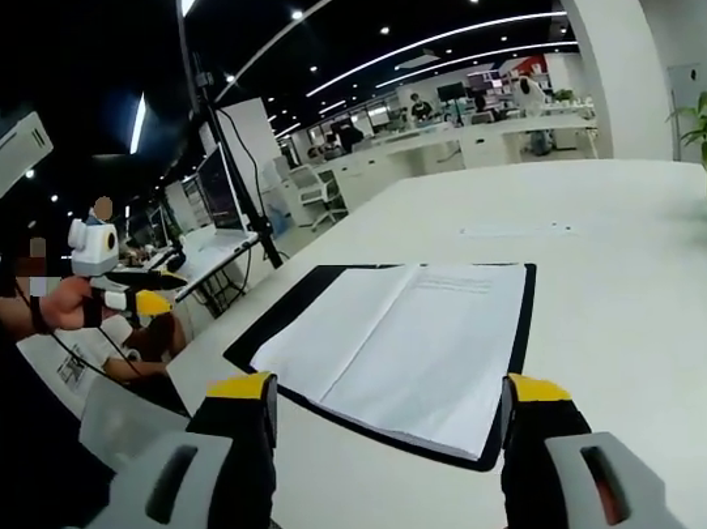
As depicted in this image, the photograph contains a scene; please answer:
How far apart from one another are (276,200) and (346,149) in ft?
5.368

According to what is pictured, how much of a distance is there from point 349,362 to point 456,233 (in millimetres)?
372

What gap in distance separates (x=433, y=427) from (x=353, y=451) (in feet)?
0.286

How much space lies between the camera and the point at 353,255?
2.154 ft

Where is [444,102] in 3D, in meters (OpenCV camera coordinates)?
(1.821, -3.396, 4.828)

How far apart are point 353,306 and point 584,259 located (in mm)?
390

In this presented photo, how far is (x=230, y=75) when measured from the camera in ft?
10.148

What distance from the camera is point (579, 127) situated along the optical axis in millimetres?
1410

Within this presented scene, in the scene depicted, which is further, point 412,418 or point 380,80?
point 380,80

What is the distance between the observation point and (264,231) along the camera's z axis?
790mm

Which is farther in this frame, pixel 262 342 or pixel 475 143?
pixel 475 143

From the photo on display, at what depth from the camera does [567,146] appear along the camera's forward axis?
3256mm

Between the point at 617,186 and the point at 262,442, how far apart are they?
85.0cm

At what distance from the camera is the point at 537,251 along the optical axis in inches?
15.39

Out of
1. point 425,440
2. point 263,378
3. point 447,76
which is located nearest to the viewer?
point 263,378

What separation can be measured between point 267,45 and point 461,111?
13.012 feet

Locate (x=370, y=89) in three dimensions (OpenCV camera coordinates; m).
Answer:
(0.276, -3.841, 5.205)

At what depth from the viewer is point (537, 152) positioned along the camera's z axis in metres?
3.423

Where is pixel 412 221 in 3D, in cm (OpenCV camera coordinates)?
(15.4, -11.4, 71.1)

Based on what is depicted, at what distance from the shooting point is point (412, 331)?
0.345m

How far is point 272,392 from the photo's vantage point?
137mm

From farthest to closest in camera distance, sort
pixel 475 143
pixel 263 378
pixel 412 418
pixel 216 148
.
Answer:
pixel 475 143
pixel 216 148
pixel 412 418
pixel 263 378

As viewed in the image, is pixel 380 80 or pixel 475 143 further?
pixel 380 80
